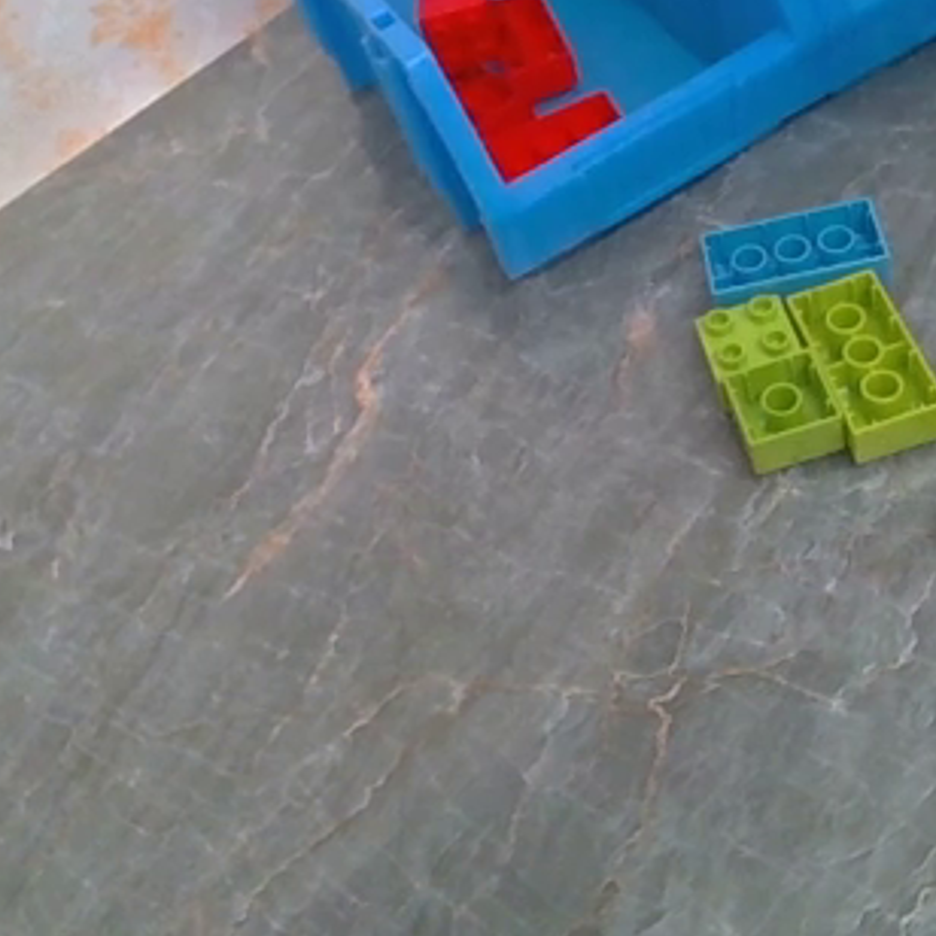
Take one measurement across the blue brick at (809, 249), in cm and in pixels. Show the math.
Real size: about 6.5 cm
Endpoints: (707, 263), (885, 240)
Size in the image = sqrt((885 - 707)^2 + (263 - 240)^2) = 179 px
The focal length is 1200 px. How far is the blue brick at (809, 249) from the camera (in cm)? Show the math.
Distance from the camera = focal length * real size / size in the image = 1200 * 6.5 / 179 = 43.6 cm
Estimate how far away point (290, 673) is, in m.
0.42
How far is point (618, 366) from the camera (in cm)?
45.8
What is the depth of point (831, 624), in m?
0.37
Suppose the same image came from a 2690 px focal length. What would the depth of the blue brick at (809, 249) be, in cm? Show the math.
Distance from the camera = focal length * real size / size in the image = 2690 * 6.5 / 179 = 97.7 cm
